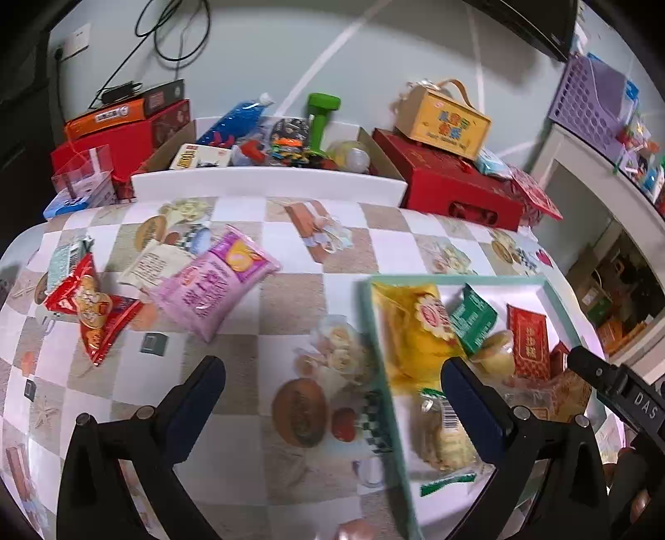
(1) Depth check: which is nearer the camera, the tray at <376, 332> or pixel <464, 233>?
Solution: tray at <376, 332>
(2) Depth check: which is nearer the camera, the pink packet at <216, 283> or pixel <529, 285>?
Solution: pink packet at <216, 283>
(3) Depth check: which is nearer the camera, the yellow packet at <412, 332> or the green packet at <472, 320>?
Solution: yellow packet
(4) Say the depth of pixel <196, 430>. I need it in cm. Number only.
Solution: 7.1
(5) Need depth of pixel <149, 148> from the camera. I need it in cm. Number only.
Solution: 31.8
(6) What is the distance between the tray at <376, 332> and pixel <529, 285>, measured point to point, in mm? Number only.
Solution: 259
